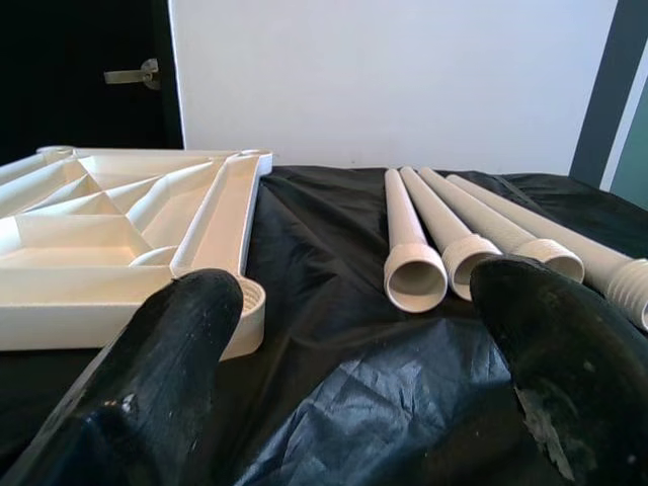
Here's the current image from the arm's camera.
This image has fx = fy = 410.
- the spot at pixel (219, 162) depth (meters): 0.674
- estimated 3D distance, the spot at pixel (330, 127) to the spot at pixel (160, 362) (meters): 0.791
- viewer distance to the spot at pixel (324, 261) (meters): 0.358
- 3D distance between the spot at pixel (219, 162) and the spot at pixel (324, 261) (meters): 0.391
- the spot at pixel (160, 362) camera distance (meters): 0.063
- the spot at pixel (231, 88) z distance from camera (meters): 0.796
